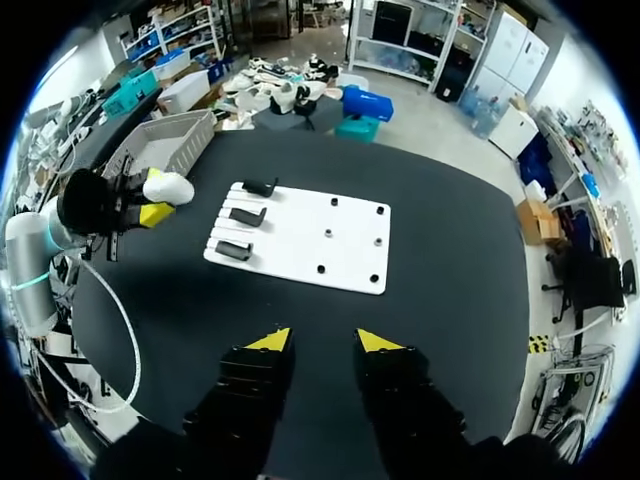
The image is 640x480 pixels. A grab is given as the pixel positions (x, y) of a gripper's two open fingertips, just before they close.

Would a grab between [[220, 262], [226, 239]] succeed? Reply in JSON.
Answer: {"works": true}

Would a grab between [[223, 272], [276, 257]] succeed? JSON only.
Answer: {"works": false, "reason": "slips"}

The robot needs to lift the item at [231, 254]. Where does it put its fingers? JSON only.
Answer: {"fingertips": [[234, 266], [241, 241]]}

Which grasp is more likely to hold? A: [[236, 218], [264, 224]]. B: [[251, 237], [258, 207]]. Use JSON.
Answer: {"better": "B", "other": "too_narrow"}

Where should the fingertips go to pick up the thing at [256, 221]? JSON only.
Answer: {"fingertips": [[246, 232], [254, 210]]}

